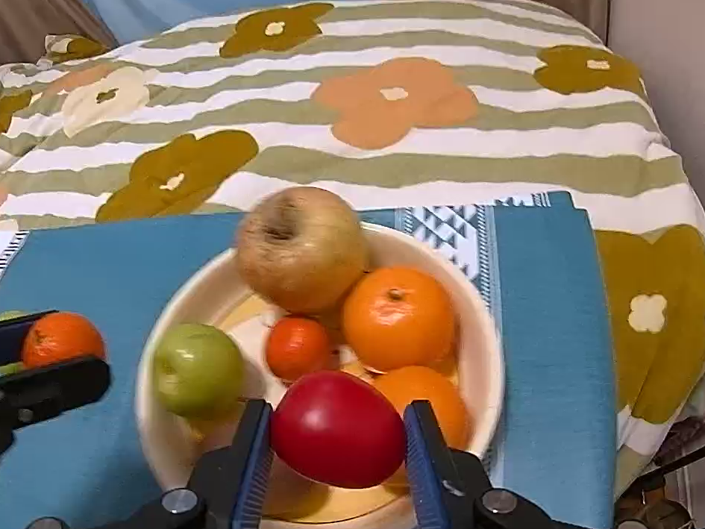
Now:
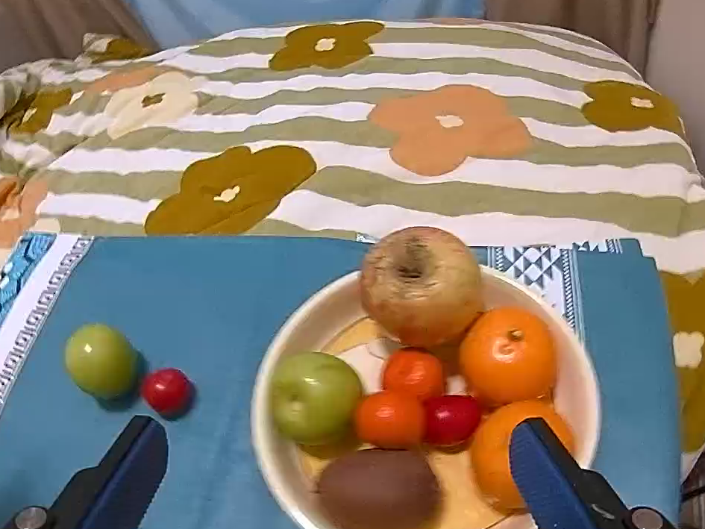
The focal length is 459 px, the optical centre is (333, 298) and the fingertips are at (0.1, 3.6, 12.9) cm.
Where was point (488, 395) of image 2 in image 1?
[371, 361]
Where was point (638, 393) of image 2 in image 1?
[562, 358]
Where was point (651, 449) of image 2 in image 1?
[577, 420]
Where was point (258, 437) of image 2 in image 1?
[141, 413]
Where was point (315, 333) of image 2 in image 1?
[208, 306]
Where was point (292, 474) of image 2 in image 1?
[172, 451]
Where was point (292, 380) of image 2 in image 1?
[167, 353]
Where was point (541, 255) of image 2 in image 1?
[454, 213]
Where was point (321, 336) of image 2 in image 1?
[214, 309]
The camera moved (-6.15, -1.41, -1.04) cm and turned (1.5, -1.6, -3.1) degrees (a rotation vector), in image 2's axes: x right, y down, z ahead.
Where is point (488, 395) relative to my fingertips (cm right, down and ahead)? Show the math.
Same point in image 1: (371, 361)
Lens distortion: too large to triangulate
Depth ≈ 24.2 cm
Right of the camera ≈ 8.6 cm
Down from the camera ≈ 5.4 cm
From the fingertips = (right, down, depth) - fingertips = (8.6, 5.4, 24.2) - (0.1, 3.6, 12.9) = (8.5, 1.8, 11.3) cm
Between the fingers? no
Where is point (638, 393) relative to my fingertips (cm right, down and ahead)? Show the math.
Same point in image 1: (562, 358)
Lens distortion: too large to triangulate
Depth ≈ 24.5 cm
Right of the camera ≈ 19.7 cm
Down from the camera ≈ 6.1 cm
From the fingertips = (right, down, depth) - fingertips = (19.7, 6.1, 24.5) - (0.1, 3.6, 12.9) = (19.6, 2.5, 11.6) cm
Between the fingers? no
